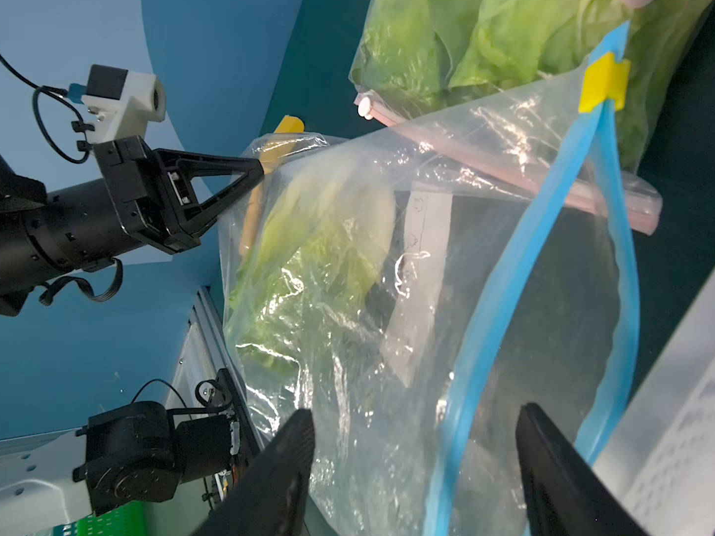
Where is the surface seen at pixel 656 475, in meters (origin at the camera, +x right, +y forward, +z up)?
(0.102, 0.105, -0.066)

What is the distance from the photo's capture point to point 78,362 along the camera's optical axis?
0.69 m

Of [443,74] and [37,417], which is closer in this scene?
[443,74]

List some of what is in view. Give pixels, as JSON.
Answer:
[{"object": "zip-top bag", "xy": [442, 278]}]

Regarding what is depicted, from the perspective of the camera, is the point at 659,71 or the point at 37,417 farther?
the point at 37,417

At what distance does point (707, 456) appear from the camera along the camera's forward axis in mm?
126

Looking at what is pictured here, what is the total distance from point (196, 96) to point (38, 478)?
50.2 cm

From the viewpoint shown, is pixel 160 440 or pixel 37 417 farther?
pixel 37 417

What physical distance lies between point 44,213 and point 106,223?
0.03m

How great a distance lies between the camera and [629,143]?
0.13 metres

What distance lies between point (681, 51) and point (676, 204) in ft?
0.23

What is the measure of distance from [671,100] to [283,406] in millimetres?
336

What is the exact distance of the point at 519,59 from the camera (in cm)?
13.8

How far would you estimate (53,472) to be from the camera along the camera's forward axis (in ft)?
1.23

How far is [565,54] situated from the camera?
12.7cm

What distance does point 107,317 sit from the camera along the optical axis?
67.7cm

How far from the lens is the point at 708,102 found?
136mm

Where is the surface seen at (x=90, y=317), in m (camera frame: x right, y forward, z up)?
(-0.457, 0.663, -0.076)
